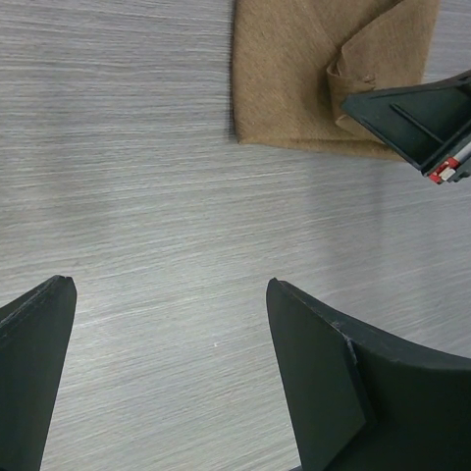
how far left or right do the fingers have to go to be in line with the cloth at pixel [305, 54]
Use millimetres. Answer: Right by 123 mm.
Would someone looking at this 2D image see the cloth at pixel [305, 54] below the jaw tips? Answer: No.
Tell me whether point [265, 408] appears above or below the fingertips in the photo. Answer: Below.
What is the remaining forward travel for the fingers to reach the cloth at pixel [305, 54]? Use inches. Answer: 10.8 in.
